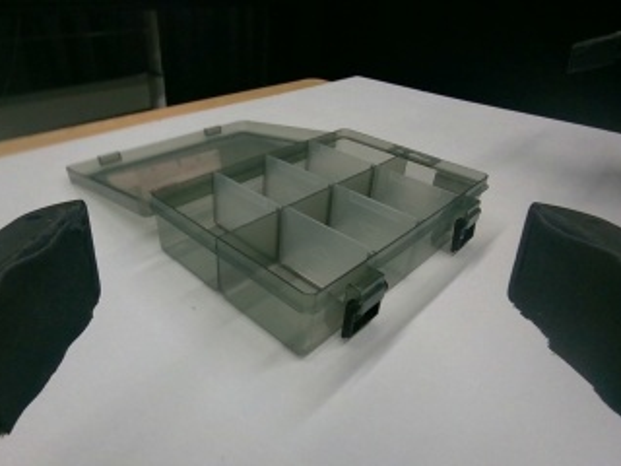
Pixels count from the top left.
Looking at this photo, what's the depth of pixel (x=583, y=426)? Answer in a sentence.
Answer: The picture puts pixel (x=583, y=426) at a depth of 18.9 centimeters.
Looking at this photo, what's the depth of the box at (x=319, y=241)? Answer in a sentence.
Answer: The picture puts the box at (x=319, y=241) at a depth of 23.3 centimeters.
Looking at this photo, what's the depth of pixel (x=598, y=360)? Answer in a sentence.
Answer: The picture puts pixel (x=598, y=360) at a depth of 8.0 centimeters.
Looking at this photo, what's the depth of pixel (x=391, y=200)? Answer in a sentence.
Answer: The picture puts pixel (x=391, y=200) at a depth of 30.7 centimeters.
